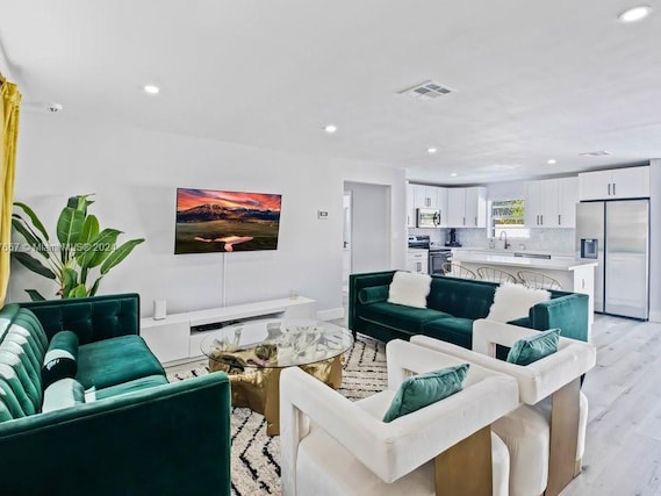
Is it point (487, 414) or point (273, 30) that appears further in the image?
point (273, 30)

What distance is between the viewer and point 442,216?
8815 mm

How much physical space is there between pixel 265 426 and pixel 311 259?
9.87 feet

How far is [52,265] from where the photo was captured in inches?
142

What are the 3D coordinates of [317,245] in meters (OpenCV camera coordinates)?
(-0.18, -0.03, 5.50)

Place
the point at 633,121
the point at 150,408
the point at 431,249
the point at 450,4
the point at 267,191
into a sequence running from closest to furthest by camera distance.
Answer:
the point at 150,408
the point at 450,4
the point at 633,121
the point at 267,191
the point at 431,249

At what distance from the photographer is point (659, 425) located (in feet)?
8.68

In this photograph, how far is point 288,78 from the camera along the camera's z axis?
270 centimetres

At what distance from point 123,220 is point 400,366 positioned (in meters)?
3.32

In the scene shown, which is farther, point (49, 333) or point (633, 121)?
point (633, 121)

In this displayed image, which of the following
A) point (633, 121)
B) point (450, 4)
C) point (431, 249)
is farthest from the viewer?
point (431, 249)

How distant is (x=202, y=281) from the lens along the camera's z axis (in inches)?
179

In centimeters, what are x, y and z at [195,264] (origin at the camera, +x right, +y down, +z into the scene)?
(-159, 19, 449)

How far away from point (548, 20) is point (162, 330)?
3.94 metres

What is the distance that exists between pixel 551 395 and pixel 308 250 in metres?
3.81

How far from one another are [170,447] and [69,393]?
2.74 feet

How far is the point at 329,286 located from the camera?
567cm

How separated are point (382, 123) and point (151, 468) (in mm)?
3362

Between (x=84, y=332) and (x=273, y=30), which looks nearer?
(x=273, y=30)

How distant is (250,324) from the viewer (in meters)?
3.76

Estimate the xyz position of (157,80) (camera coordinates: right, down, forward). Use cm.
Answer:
(-125, -121, 275)

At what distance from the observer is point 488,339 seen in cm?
285

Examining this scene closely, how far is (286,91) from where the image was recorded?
294cm
